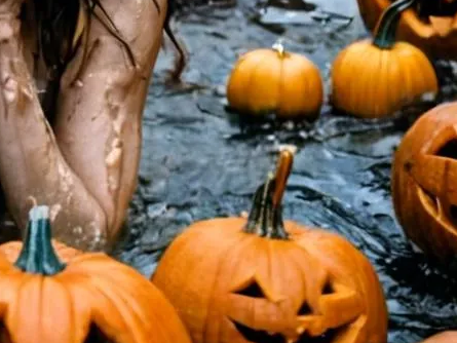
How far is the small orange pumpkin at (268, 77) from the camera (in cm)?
594.1
